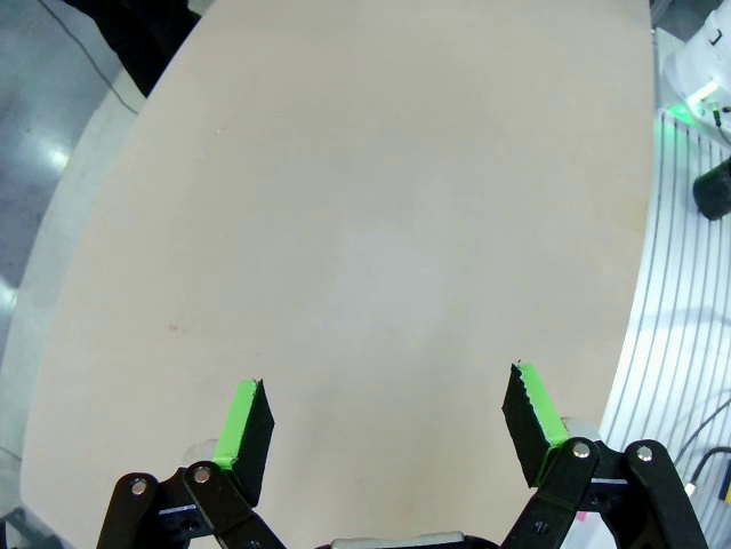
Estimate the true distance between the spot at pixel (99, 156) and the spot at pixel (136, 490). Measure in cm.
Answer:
approximately 183.2 cm
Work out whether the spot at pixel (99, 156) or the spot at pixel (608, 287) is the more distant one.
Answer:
the spot at pixel (99, 156)
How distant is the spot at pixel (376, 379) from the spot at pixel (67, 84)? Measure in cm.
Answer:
approximately 220.4 cm
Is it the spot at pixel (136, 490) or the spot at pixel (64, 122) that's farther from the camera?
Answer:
the spot at pixel (64, 122)
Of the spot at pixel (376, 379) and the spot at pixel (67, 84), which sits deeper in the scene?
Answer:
the spot at pixel (67, 84)
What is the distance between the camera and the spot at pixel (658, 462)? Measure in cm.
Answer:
approximately 7.7 cm
